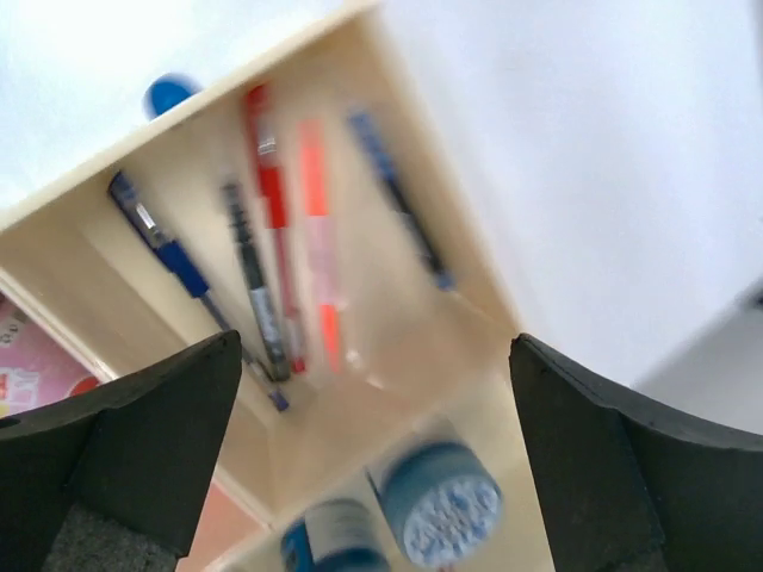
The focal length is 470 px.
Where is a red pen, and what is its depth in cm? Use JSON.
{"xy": [260, 134], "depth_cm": 22.2}
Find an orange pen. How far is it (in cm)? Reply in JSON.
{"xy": [311, 140], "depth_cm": 23.1}
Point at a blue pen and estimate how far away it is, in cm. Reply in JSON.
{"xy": [162, 244], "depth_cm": 22.2}
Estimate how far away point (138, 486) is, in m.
0.091
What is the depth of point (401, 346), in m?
0.279
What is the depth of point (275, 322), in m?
0.256
